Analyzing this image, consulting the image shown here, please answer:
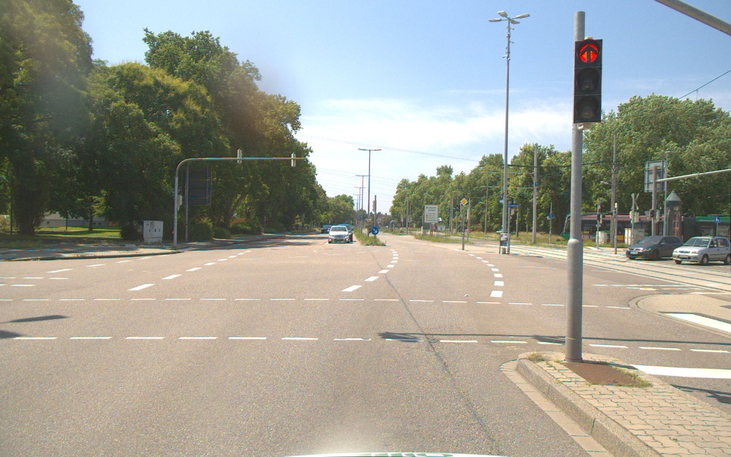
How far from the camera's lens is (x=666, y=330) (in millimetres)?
9795

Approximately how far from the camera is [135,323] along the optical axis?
933 cm

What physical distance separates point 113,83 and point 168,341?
37.0m

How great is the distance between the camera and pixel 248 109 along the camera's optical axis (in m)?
52.0

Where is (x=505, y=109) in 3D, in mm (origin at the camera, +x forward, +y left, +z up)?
(38807, -8478, 6925)

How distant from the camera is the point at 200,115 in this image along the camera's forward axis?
41.3m

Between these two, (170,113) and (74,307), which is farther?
(170,113)

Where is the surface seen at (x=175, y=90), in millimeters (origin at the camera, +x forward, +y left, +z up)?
(40694, 12998, 8490)

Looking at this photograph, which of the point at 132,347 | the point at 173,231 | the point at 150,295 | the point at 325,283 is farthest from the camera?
the point at 173,231

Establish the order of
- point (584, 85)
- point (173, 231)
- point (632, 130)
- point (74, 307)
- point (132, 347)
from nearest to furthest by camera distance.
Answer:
point (584, 85) → point (132, 347) → point (74, 307) → point (173, 231) → point (632, 130)

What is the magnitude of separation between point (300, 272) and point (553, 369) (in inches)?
552

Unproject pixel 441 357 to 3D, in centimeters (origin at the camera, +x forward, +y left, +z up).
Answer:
(704, -80, -144)

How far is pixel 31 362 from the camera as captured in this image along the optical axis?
6684 millimetres

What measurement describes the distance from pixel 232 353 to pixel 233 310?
3.57 meters

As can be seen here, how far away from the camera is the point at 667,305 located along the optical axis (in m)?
13.5

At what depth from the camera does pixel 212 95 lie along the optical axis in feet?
151

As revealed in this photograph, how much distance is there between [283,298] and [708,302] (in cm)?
979

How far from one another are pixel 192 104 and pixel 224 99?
26.1 ft

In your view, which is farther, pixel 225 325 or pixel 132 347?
pixel 225 325

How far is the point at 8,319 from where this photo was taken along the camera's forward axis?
9.75 m

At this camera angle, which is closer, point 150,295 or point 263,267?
point 150,295

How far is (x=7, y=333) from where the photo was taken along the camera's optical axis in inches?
335

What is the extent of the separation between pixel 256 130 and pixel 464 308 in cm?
4026
